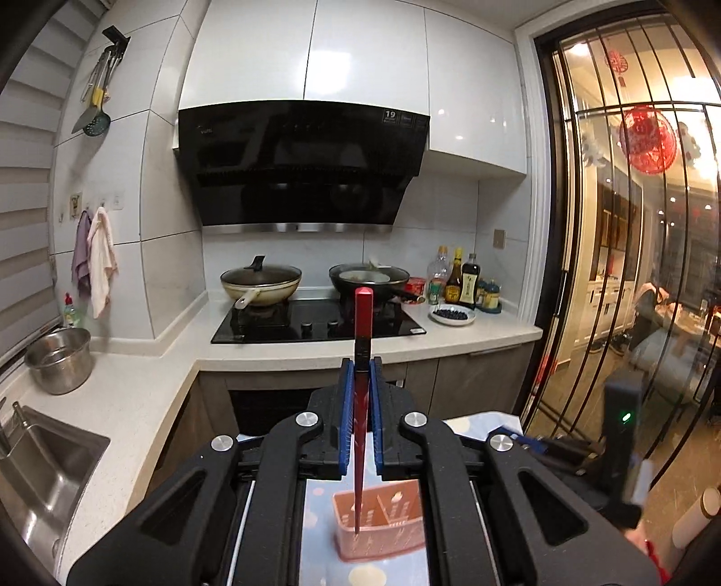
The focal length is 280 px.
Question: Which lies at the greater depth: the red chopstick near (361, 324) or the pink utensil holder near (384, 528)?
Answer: My answer is the pink utensil holder.

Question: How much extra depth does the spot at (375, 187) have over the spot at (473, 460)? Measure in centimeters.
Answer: Something like 105.8 cm.

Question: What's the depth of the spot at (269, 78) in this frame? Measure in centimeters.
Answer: Depth: 70.2 cm.

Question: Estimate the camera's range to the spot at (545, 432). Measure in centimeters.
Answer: Depth: 102.0 cm.

